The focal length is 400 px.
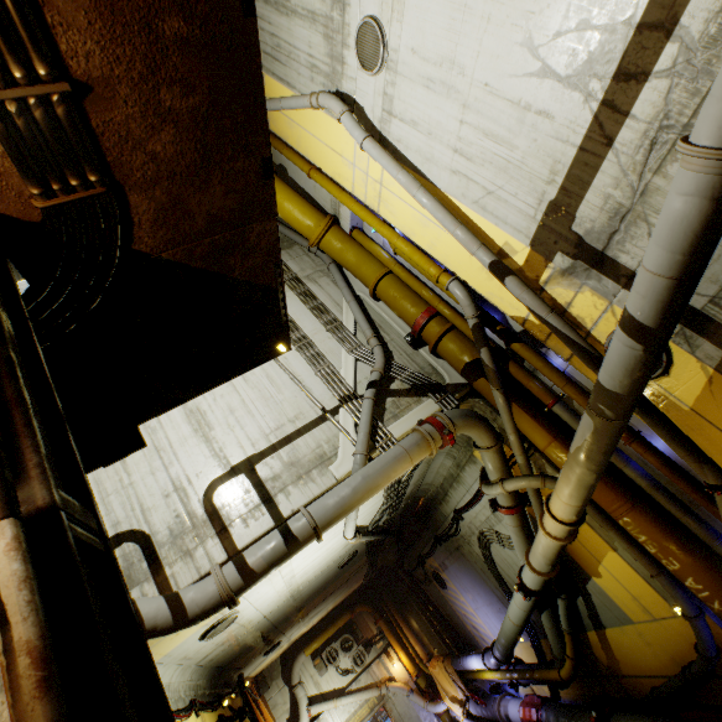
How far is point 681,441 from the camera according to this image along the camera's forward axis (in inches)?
200

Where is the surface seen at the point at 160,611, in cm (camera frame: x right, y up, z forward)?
(-268, -335, 544)

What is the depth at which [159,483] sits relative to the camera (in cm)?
712

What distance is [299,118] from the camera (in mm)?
9508

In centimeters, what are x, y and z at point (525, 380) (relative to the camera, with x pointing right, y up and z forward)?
(312, -37, 744)

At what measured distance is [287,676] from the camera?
64.9 ft

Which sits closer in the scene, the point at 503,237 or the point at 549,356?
the point at 503,237

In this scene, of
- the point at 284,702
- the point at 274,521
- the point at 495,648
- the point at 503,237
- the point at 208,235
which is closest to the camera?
the point at 208,235

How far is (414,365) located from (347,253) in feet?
10.9

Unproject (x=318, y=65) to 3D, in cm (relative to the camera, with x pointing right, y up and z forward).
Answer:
(-86, 609, 805)

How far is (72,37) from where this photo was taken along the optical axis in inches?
85.2

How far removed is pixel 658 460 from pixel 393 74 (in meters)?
7.54

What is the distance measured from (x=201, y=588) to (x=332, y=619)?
18.3 meters

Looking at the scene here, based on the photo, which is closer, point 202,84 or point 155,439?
point 202,84

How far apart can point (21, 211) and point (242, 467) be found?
565 centimetres

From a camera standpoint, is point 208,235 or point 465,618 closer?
point 208,235

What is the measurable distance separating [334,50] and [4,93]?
7.18 metres

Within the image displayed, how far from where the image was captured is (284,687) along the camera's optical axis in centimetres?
1949

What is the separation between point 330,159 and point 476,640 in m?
18.3

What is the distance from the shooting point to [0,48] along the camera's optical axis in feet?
6.62

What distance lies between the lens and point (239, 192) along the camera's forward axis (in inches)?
132

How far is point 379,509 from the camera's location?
1109cm

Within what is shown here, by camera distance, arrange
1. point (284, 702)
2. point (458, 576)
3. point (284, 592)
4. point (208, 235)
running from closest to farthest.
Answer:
point (208, 235) → point (284, 592) → point (458, 576) → point (284, 702)
